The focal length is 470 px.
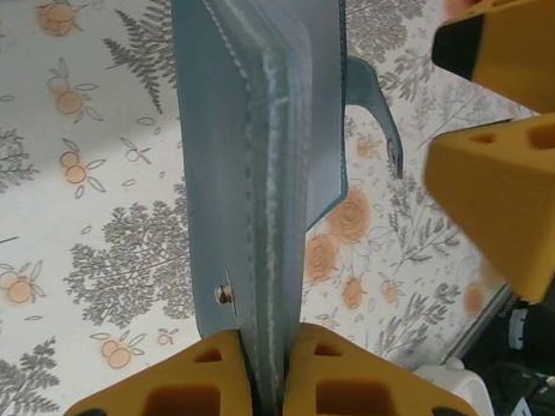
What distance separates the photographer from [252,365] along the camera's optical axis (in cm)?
7.6

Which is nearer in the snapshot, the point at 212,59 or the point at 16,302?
the point at 212,59

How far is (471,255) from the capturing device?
42.1cm

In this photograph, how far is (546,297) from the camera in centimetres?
10.7

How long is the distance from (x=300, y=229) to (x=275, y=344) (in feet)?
0.059

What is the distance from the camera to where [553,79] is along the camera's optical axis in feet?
0.608

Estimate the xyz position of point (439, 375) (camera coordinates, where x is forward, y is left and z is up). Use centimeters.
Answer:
(34.4, -11.4, -11.8)

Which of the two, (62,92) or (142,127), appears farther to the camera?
(142,127)

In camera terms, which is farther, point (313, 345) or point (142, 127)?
point (142, 127)

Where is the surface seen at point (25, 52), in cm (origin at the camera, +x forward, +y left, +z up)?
(22.3, 12.5, 7.7)

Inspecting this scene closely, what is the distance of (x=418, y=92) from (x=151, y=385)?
373mm

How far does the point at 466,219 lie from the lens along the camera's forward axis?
11.6 cm

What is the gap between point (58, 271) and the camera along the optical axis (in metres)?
0.228

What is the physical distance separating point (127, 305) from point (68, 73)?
124mm

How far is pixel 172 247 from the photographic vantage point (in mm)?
262

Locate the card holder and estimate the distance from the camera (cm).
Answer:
(241, 96), 6.2 cm

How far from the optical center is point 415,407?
2.55 inches
